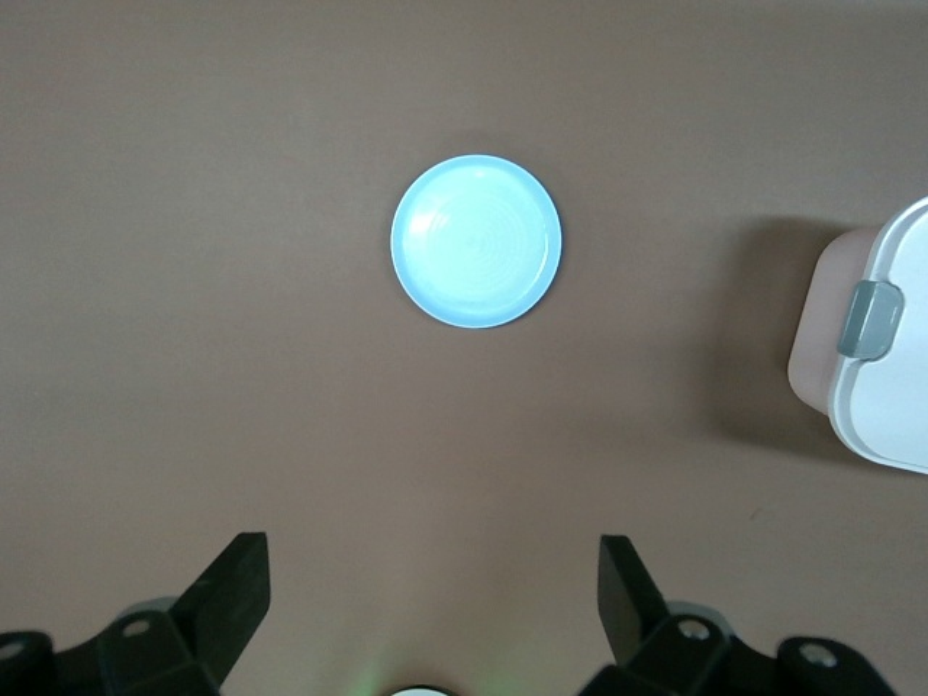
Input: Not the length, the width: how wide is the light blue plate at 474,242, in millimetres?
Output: 184 millimetres
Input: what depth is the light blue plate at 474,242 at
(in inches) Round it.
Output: 25 inches
